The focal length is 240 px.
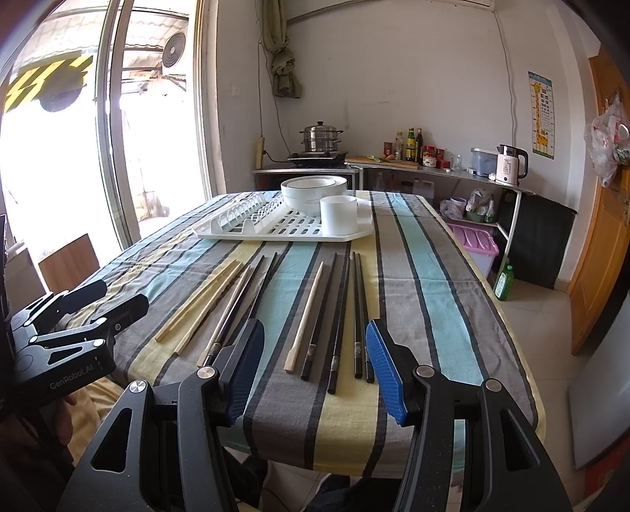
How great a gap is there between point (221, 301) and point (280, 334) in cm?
10.0

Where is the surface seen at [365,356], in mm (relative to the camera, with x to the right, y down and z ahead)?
(48, 85, 211)

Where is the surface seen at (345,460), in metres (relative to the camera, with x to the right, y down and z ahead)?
(0.025, 0.146, 0.136)

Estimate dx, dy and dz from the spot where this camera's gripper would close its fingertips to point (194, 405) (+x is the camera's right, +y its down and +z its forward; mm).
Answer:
(-36, 5, -72)

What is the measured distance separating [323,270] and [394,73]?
177.0 cm

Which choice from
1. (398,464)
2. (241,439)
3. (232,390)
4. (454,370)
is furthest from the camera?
(454,370)

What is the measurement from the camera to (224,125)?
1222mm

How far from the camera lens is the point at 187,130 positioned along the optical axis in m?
1.219

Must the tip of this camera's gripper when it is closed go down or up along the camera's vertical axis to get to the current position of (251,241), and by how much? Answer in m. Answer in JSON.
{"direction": "up", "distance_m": 0.080}

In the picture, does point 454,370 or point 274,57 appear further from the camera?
point 274,57

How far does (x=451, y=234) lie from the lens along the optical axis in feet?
1.481

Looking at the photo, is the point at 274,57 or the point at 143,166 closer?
the point at 274,57

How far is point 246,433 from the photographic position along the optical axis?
0.152m

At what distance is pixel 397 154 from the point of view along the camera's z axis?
1.539 metres

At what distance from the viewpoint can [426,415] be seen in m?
0.054

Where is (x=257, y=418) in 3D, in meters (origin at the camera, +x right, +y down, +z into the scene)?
(-0.043, 0.120, 0.157)

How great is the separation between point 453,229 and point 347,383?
1.595m

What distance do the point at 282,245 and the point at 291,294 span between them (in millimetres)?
147

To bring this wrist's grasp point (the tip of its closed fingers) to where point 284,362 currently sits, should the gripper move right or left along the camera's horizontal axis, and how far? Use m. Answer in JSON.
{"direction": "left", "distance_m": 0.027}

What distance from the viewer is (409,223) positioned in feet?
1.664

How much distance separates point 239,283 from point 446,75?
1902mm

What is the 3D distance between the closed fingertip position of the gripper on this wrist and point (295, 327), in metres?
0.127

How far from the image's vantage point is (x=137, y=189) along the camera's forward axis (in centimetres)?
284.0

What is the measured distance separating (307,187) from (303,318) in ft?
1.368

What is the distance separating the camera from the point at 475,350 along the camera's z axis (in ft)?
0.645

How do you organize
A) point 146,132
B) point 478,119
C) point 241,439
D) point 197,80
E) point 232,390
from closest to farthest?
point 232,390 → point 241,439 → point 197,80 → point 478,119 → point 146,132

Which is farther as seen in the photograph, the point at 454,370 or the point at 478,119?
the point at 478,119
